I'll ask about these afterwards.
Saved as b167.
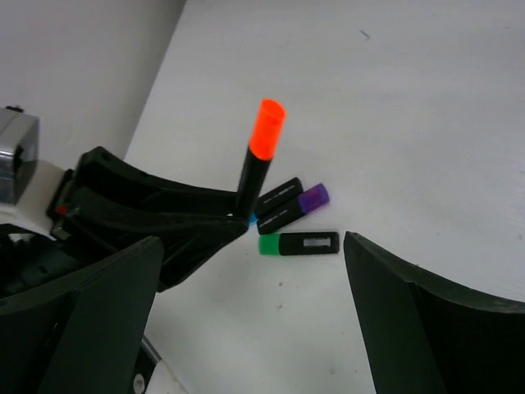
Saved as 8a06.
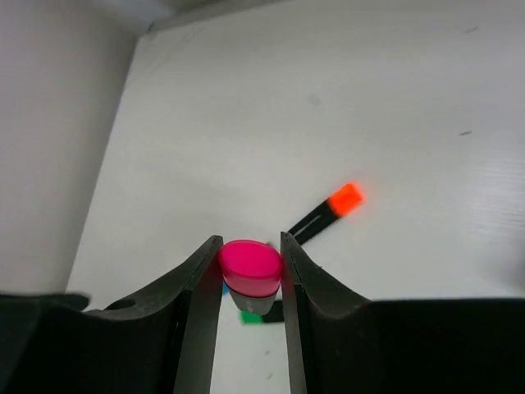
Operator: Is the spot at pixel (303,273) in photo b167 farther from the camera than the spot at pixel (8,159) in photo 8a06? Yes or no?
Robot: no
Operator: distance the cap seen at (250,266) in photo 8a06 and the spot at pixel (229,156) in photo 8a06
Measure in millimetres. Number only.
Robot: 381
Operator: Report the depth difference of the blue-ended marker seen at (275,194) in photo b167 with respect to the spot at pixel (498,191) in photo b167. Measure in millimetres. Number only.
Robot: 140
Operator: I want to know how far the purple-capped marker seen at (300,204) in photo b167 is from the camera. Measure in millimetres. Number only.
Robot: 384
